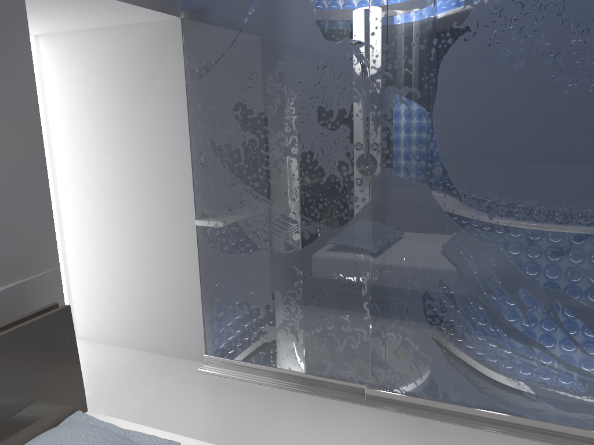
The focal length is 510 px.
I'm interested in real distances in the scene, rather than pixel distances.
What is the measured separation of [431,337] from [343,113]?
3.81 ft

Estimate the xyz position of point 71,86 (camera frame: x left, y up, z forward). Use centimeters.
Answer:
(138, 83, 313)

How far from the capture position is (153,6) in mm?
2520

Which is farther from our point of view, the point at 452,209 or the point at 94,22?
the point at 94,22

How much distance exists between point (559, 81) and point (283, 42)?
1242 mm

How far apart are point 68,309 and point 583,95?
2136 millimetres

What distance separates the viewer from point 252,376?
296 centimetres

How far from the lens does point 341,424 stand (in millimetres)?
2498

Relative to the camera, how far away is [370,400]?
2.69 m

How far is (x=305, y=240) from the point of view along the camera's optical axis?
2.68m

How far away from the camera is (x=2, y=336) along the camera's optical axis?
1.64 metres

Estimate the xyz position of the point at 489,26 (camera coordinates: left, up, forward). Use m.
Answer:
(-0.79, 0.81, 2.11)

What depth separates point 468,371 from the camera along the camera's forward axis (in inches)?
96.4

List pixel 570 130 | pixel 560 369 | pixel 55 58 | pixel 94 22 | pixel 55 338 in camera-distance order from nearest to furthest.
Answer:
pixel 55 338
pixel 570 130
pixel 560 369
pixel 94 22
pixel 55 58

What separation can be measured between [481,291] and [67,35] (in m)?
2.72

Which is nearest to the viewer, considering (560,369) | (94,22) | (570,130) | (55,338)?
(55,338)

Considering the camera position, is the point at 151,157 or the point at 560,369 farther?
the point at 151,157

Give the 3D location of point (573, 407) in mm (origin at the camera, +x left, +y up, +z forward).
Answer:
(-1229, -824, 2288)

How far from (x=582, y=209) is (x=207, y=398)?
2037 mm

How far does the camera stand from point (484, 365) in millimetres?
2410

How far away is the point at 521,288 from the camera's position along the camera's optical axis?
7.46 feet

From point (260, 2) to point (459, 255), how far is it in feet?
5.07

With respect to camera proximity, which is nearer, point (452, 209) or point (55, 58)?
point (452, 209)
